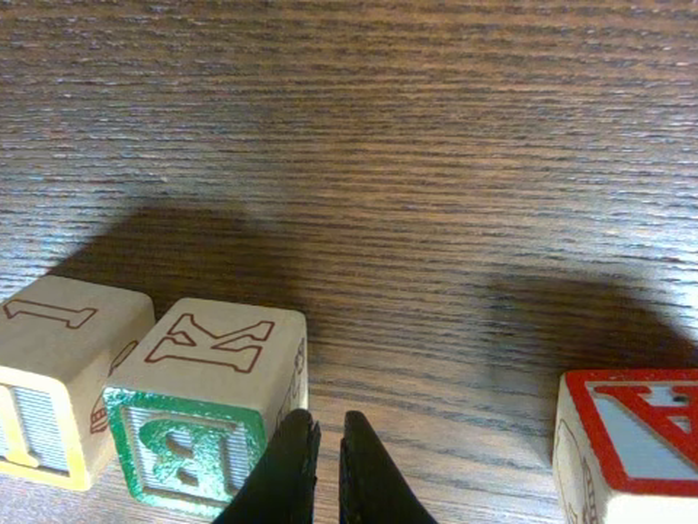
Determine whether the spot at pixel (383, 498) is located at a distance greater than 10 cm from the camera.
(A) Yes
(B) No
=> (B)
For the log: distance between the yellow block @ (35, 382) and the green block @ (205, 408)?
(A) 30 cm
(B) 14 cm
(C) 3 cm
(D) 7 cm
=> (C)
Depth to the red block @ (671, 446), please.
(A) 4 cm
(B) 15 cm
(C) 29 cm
(D) 8 cm
=> (D)
dist the desk @ (447, 173) to the red block @ (671, 446)?
(A) 3 cm
(B) 6 cm
=> (B)
Need depth of the green block @ (205, 408) from the camera.
(A) 8 cm
(B) 2 cm
(C) 15 cm
(D) 4 cm
=> (A)
Is the spot at pixel (320, 377) or the yellow block @ (35, 382) the nearer one?
(A) the spot at pixel (320, 377)
(B) the yellow block @ (35, 382)
=> (B)
I'd like the distance from the camera to the desk @ (447, 173).
(A) 18 cm
(B) 9 cm
=> (B)
